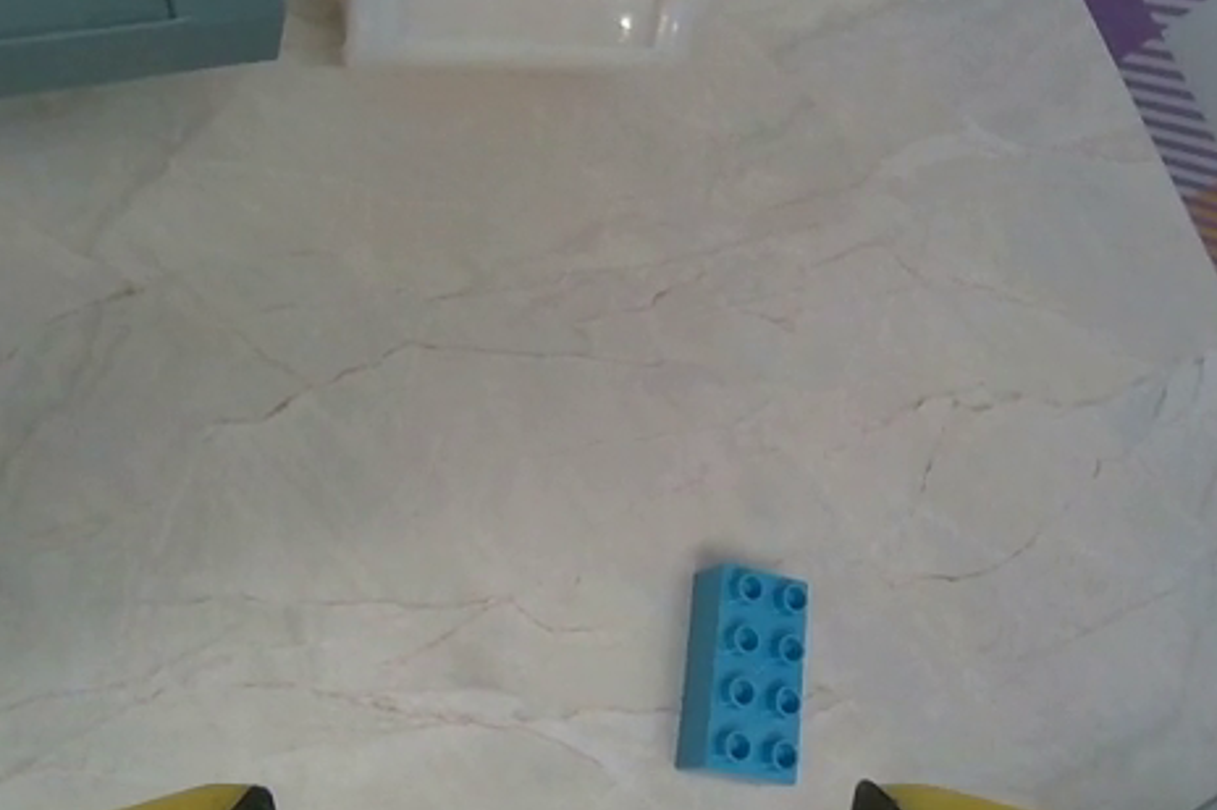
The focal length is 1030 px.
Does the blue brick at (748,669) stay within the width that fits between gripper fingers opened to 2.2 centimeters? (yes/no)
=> no
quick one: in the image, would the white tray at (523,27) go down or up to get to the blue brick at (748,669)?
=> down
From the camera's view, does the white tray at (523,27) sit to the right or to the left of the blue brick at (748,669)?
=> left
